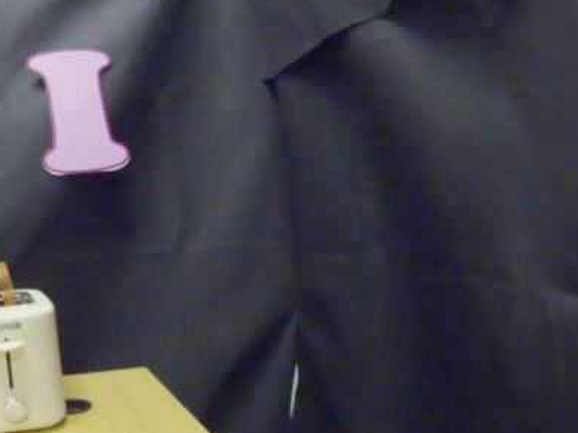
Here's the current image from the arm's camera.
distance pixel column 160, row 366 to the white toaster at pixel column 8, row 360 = 40.3 cm
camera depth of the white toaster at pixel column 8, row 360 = 41.0 cm
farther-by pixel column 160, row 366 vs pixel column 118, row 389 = 16.8 cm
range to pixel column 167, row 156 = 84.6 cm
